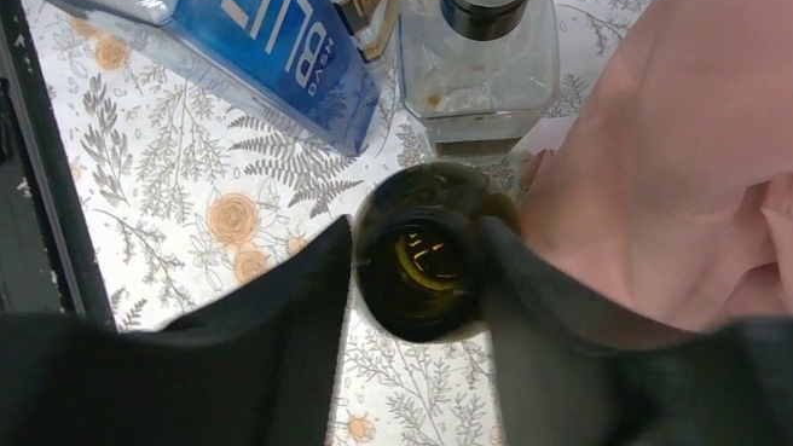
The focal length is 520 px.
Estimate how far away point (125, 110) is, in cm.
42.3
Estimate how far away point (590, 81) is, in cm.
40.4
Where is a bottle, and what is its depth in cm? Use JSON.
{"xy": [480, 59], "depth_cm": 18.8}
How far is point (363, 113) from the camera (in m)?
0.367
